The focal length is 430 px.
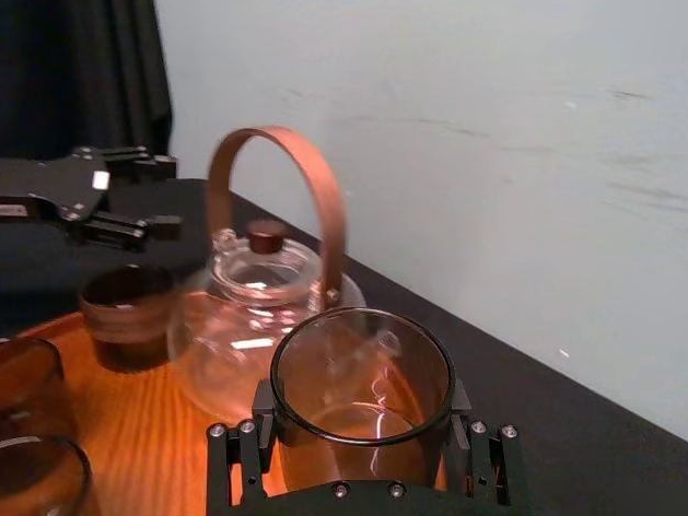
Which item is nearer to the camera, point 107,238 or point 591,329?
point 107,238

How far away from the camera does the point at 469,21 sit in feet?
1.232

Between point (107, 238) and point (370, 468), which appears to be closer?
point (370, 468)

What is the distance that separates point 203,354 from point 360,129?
336mm

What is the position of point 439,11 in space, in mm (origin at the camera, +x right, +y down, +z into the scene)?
(88, -227, 396)

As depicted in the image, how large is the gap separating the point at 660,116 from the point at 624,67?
0.139ft

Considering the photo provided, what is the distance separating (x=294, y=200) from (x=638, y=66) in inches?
18.01

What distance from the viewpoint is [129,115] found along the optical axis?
0.925m

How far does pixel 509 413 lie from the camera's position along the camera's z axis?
0.321m

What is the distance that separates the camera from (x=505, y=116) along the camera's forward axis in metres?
0.369

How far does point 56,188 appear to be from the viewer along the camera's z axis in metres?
0.314

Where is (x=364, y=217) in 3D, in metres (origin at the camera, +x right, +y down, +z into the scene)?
(0.026, -0.051, 0.539)

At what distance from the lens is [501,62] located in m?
0.362

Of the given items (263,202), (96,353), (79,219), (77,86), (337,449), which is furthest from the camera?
(77,86)

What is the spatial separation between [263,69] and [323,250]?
1.617 feet

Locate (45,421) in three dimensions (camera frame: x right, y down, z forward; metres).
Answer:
(-0.168, 0.092, 0.239)

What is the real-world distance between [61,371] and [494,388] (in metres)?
0.307

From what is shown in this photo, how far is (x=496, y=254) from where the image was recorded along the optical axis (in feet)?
1.333

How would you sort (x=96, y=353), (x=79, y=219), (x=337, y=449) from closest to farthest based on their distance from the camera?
(x=337, y=449) → (x=79, y=219) → (x=96, y=353)

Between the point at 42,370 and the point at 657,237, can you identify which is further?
the point at 657,237

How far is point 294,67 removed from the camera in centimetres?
58.3

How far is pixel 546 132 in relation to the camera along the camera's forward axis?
34.6cm

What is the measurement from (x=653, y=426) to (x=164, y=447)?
0.348 meters
